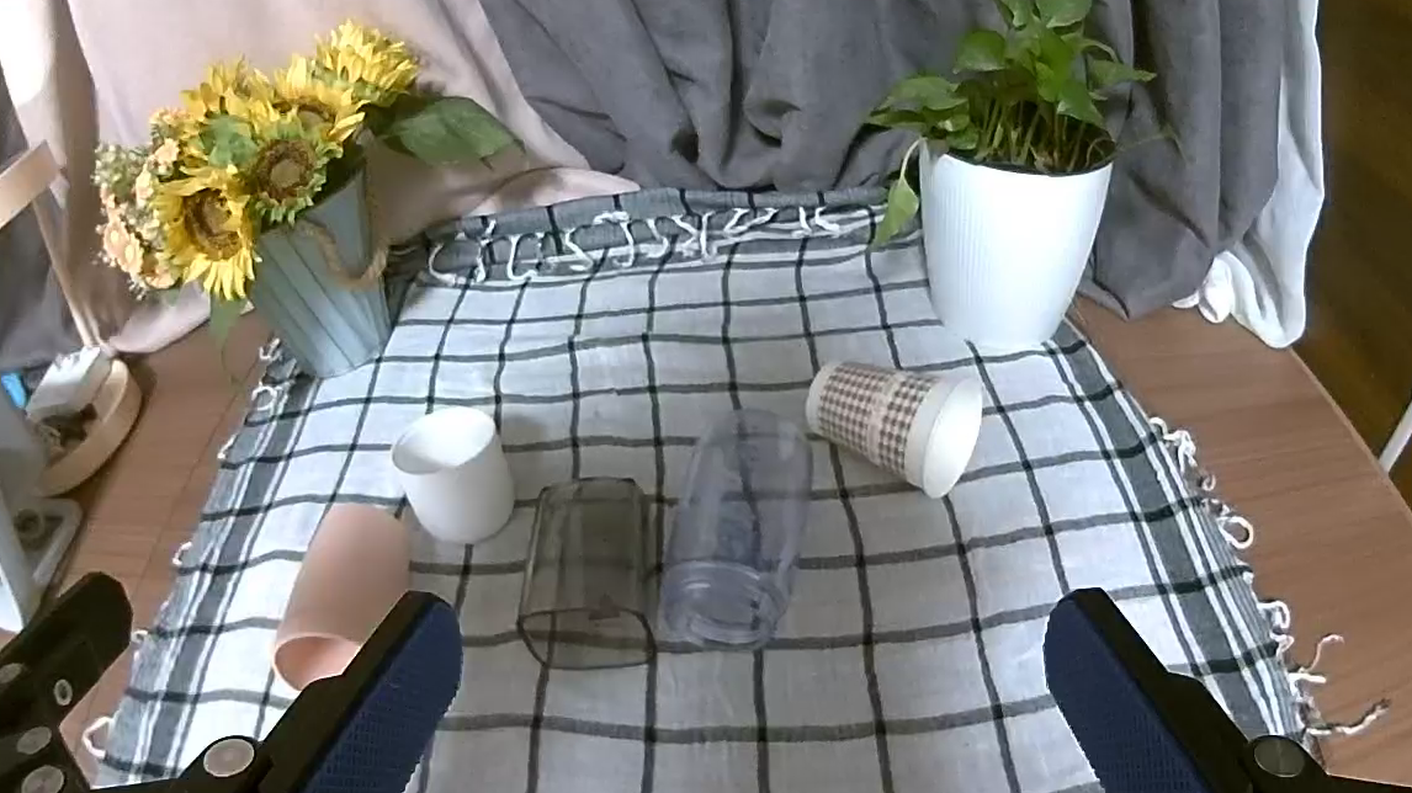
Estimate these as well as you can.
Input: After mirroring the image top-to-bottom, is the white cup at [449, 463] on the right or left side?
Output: left
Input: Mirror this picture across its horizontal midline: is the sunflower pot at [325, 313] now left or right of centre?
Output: left
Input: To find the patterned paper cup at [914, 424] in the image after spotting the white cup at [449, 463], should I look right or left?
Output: right
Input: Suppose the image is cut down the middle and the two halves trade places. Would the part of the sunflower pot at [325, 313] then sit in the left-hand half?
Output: no
